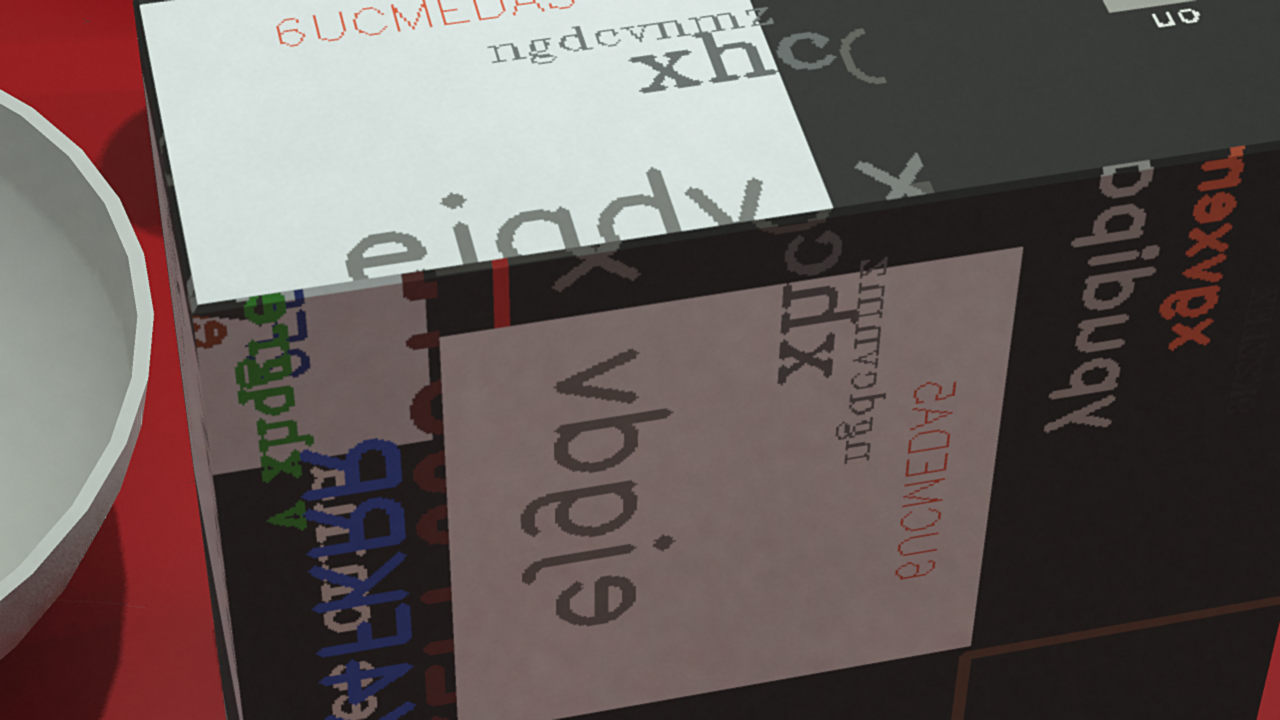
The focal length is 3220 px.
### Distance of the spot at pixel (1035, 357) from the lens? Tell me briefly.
About 16.7 inches.

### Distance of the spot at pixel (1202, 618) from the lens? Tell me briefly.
About 18.7 inches.

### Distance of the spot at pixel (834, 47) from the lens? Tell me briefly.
About 16.5 inches.

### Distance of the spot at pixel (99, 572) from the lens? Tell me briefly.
About 24.9 inches.

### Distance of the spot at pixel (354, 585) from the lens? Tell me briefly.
About 16.8 inches.

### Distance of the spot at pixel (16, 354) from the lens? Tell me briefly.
About 25.3 inches.

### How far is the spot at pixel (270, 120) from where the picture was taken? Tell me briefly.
About 16.1 inches from the camera.

